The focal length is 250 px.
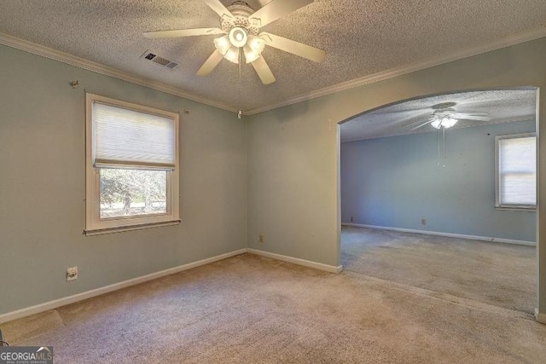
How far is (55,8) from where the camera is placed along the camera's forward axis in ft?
6.46

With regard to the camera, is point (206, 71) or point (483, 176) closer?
point (206, 71)

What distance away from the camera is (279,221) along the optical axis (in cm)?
421

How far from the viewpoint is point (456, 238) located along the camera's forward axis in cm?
573

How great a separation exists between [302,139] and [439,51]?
195 centimetres

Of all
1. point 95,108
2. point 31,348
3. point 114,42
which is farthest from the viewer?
point 95,108

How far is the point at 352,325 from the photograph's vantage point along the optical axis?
2.23 meters

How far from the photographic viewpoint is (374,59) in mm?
2756

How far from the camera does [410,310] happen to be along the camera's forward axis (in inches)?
97.8

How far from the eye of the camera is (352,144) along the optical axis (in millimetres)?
7621

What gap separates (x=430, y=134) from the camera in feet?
20.4

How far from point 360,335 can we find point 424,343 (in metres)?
0.47

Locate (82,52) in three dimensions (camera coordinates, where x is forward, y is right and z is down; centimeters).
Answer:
(259, -195, -132)

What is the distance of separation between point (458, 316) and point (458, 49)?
2.61m

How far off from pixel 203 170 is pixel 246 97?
52.1 inches

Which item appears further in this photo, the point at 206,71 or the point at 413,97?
the point at 413,97

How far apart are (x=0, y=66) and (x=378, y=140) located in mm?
7241

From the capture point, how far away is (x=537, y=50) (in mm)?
2277

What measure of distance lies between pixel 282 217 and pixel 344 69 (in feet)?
7.70

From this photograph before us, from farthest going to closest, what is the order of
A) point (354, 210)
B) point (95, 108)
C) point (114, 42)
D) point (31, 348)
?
point (354, 210)
point (95, 108)
point (114, 42)
point (31, 348)

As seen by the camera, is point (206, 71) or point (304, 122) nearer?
point (206, 71)

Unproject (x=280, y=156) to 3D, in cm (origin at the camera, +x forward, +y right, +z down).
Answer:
(420, 12, -42)

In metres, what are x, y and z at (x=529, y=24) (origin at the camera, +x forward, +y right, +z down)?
(2.16, 2.19, -1.35)
